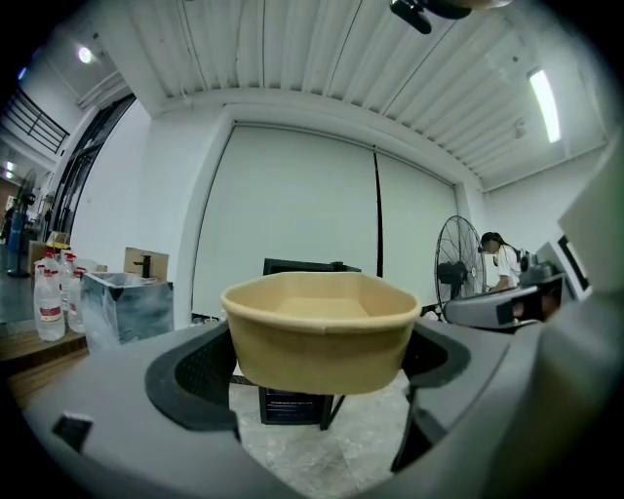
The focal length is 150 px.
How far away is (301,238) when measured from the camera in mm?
1307

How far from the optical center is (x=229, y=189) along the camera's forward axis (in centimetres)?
124.5

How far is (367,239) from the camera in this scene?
141.6 centimetres

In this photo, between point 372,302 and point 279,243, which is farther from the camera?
point 279,243

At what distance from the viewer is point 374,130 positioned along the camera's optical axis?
1.404 m

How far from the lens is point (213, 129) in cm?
106.2

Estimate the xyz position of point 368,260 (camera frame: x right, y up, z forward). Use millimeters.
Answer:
(534, -116, 1392)

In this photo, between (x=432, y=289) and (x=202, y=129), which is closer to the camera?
(x=202, y=129)

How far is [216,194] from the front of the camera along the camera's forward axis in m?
1.219

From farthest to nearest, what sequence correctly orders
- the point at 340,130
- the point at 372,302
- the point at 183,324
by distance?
the point at 340,130, the point at 183,324, the point at 372,302

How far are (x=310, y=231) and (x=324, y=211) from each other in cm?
24.5

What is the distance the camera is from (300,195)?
4.439 feet

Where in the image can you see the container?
(321, 331)

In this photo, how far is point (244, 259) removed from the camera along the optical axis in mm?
1202

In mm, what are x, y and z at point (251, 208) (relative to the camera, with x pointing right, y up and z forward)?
(-572, 375, 1261)

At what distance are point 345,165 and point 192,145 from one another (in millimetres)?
1601

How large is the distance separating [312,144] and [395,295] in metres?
1.805

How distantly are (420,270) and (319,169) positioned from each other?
5.295 ft
